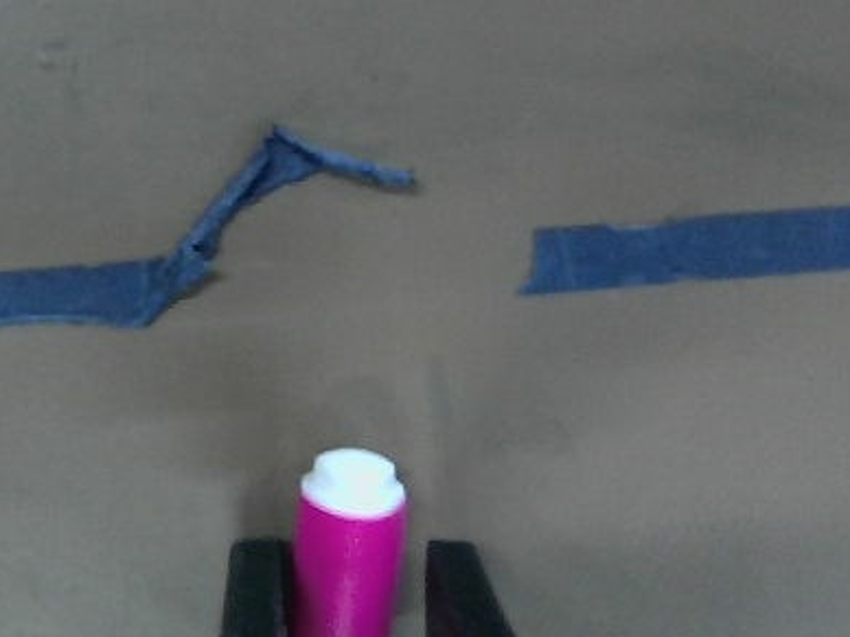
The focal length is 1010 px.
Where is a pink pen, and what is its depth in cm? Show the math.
Pixel: (349, 537)
Edges: (295, 605), (391, 613)
Size in pixels = √((391 − 295)² + (613 − 605)²) = 96 px
Real size ≈ 1.4 cm
Distance = focal length × real size ÷ size in pixels = 1010 × 1.4 ÷ 96 = 14.7 cm
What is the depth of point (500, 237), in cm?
15.3
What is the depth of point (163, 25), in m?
0.15
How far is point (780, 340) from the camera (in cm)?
15.9
